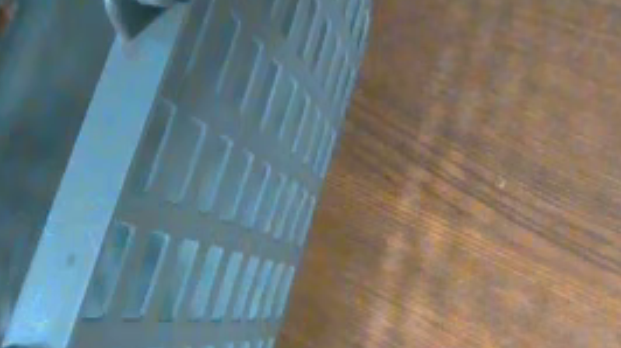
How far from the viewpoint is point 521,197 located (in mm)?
412

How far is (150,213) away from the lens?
0.191m

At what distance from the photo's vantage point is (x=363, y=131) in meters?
0.448

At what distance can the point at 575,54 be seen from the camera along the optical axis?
1.375 ft

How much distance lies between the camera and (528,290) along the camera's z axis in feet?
1.314

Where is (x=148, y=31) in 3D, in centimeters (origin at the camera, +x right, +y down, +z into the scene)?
(-3.7, -3.2, 17.1)

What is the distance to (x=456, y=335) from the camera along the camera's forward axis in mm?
408

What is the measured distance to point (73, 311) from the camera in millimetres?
159

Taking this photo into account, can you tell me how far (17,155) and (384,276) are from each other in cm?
23.7

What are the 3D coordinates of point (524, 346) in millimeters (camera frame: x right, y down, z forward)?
(111, 89, 396)

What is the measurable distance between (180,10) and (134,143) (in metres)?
0.032

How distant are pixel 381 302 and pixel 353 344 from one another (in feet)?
0.090

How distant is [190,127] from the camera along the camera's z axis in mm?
203

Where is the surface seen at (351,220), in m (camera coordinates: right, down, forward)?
(0.024, 0.026, 0.439)

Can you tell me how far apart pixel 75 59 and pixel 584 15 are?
0.310 metres

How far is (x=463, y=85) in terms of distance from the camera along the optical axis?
0.435 metres

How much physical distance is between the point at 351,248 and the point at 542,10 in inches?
6.97
